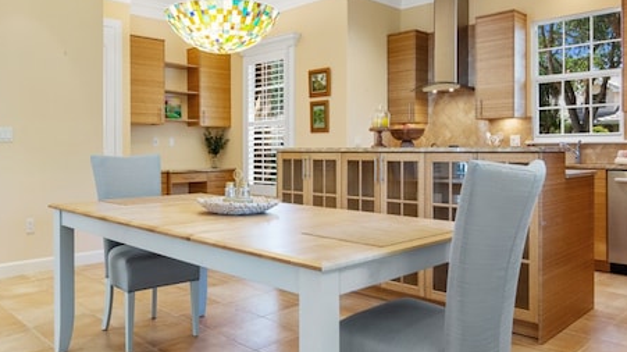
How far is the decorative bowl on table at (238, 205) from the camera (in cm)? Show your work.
Edges: (198, 202), (278, 203)
Physical size ≈ 35.6 cm
Size in pixels = sqrt((278 - 198)^2 + (203 - 202)^2) = 80 px
Focal length ≈ 500 px
Distance = focal length * physical size / size in pixels = 500 * 35.6 / 80 = 222.5 cm
